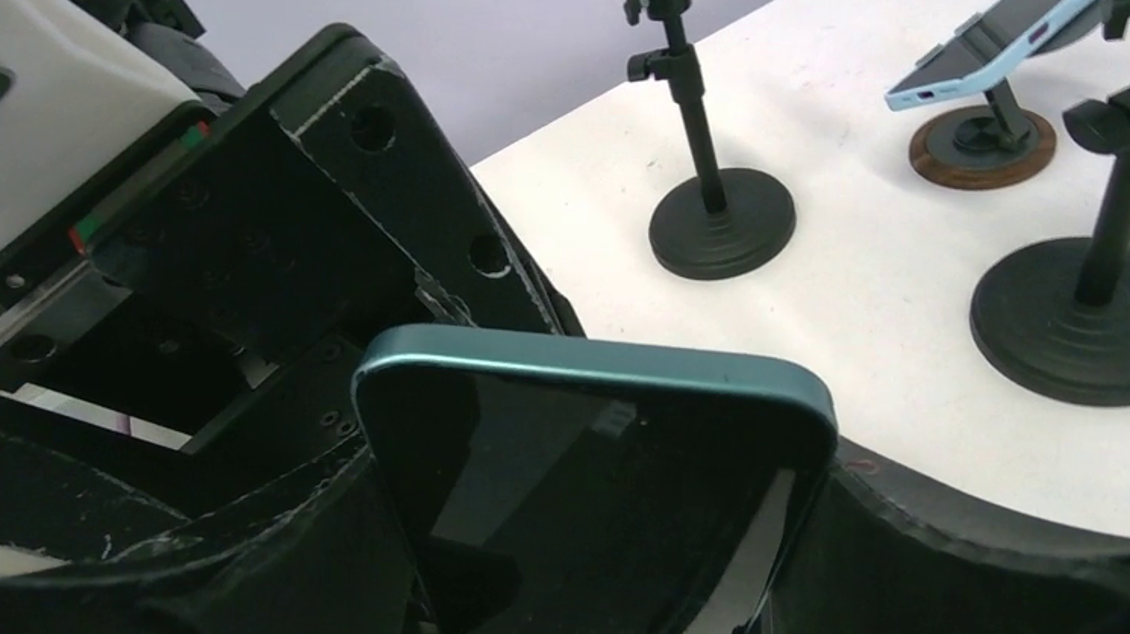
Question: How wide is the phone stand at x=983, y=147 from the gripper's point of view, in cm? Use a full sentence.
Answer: The phone stand at x=983, y=147 has a width of 9.0 centimetres.

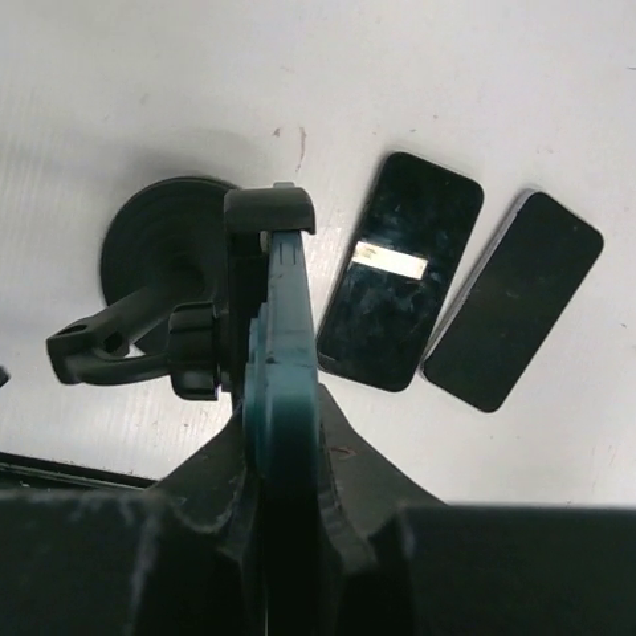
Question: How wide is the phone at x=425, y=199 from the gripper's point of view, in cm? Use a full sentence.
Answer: The phone at x=425, y=199 has a width of 7.2 centimetres.

